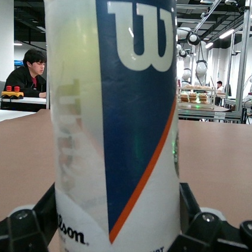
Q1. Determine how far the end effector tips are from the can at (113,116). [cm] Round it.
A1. 8 centimetres.

